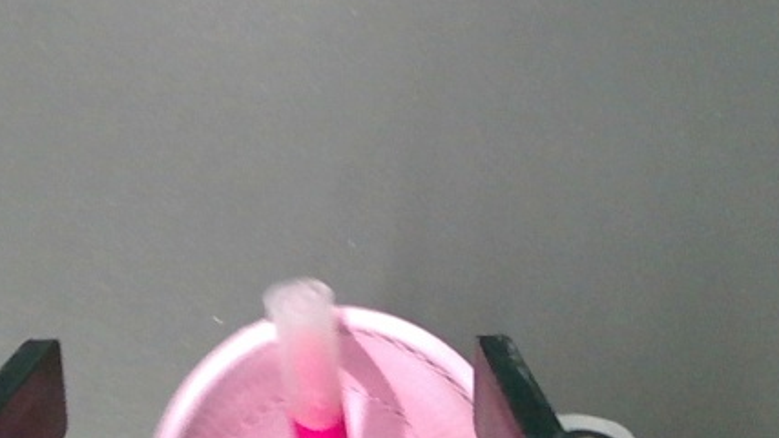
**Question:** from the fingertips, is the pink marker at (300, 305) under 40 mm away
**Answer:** yes

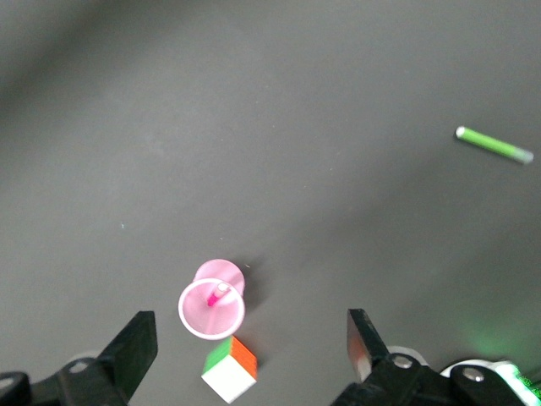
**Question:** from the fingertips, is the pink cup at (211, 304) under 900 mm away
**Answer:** yes

